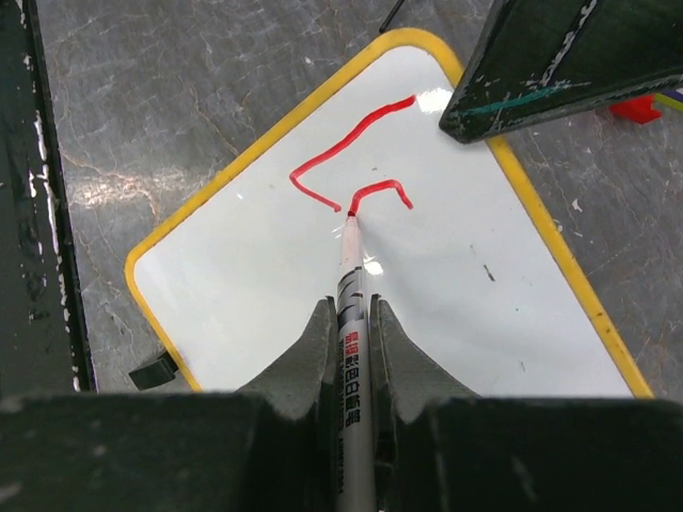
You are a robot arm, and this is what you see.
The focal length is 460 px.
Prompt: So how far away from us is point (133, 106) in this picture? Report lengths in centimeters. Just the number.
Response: 29.4

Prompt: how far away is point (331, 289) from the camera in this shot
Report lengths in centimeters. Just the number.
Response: 20.6

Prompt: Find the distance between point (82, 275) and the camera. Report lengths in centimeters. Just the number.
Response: 28.2

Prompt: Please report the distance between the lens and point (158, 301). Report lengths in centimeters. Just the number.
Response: 25.7

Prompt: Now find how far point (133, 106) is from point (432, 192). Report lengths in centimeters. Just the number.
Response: 21.5

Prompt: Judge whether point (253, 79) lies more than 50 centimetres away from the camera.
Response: no

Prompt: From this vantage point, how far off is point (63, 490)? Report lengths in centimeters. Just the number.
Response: 3.1

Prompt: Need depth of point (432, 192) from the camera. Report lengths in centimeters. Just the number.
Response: 17.4

